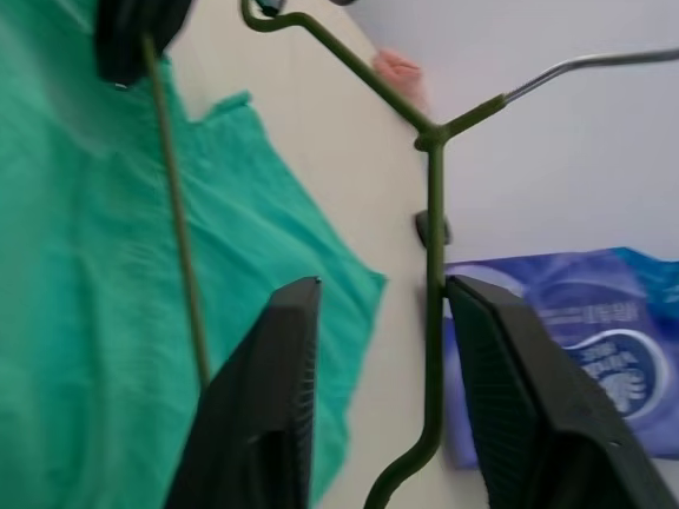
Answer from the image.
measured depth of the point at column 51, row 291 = 7.5 inches
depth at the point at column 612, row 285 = 22.6 inches
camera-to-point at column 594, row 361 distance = 21.2 inches
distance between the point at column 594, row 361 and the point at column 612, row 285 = 4.0 inches
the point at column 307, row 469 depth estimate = 2.7 inches
